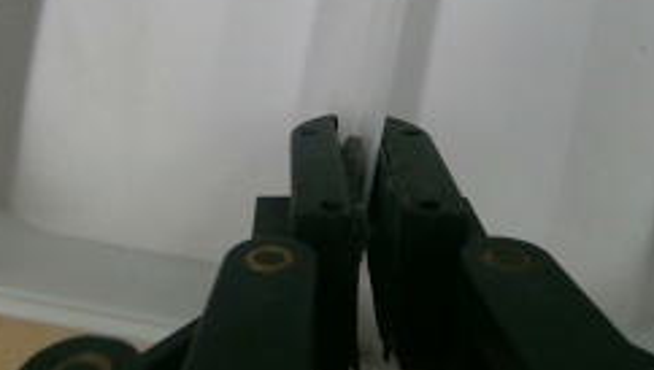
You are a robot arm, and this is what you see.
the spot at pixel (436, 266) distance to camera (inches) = 3
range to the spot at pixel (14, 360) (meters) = 0.31
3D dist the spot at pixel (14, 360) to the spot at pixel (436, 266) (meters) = 0.30
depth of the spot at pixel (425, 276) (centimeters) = 8
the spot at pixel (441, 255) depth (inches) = 3
